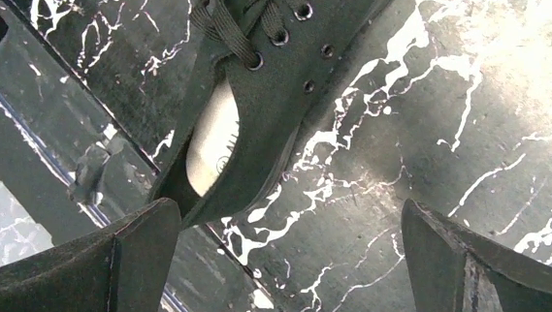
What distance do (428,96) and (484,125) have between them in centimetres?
3.4

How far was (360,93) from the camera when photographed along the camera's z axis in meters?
0.245

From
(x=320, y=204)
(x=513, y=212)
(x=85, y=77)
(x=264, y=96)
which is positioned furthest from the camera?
(x=85, y=77)

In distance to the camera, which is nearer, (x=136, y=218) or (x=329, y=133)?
(x=136, y=218)

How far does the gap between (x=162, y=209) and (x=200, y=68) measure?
0.105 m

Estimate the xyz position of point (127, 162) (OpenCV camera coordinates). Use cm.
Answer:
(-10.8, 0.5, 31.9)

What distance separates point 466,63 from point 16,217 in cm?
36.7

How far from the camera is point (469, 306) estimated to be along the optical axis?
0.277 feet

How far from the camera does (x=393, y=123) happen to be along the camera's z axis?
241mm

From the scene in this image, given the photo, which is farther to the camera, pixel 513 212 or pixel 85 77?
pixel 85 77

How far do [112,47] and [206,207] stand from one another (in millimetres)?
151

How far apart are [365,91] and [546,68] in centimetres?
9.6

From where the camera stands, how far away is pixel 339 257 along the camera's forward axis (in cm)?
26.8

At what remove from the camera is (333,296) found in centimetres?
27.5

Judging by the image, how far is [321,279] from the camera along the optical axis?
0.276m

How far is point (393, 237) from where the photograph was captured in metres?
0.253

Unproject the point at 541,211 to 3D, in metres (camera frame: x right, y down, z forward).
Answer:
(0.147, 0.031, 0.220)

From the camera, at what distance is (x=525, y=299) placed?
0.204ft

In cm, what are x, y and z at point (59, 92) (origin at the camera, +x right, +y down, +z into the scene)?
(-16.3, -4.8, 33.1)

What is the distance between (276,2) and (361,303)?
19.1cm

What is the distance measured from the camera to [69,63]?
318 millimetres

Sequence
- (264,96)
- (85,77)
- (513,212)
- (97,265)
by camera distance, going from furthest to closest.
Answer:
(85,77), (513,212), (264,96), (97,265)

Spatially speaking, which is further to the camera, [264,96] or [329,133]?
[329,133]
